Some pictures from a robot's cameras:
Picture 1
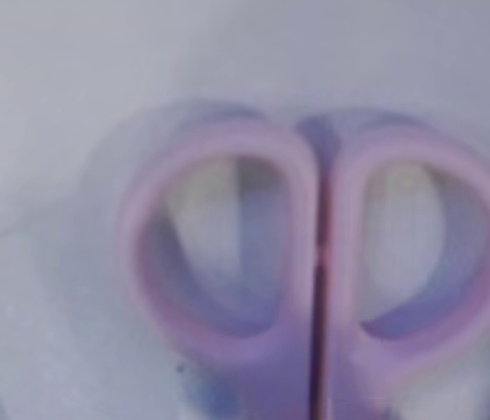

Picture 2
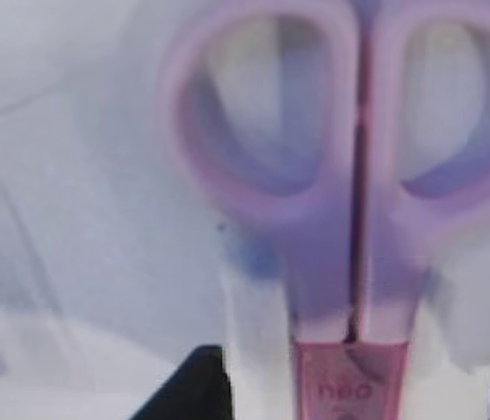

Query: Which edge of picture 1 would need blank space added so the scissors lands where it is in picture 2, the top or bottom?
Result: Bottom.
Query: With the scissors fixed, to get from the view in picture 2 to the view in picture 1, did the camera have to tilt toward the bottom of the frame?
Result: No.
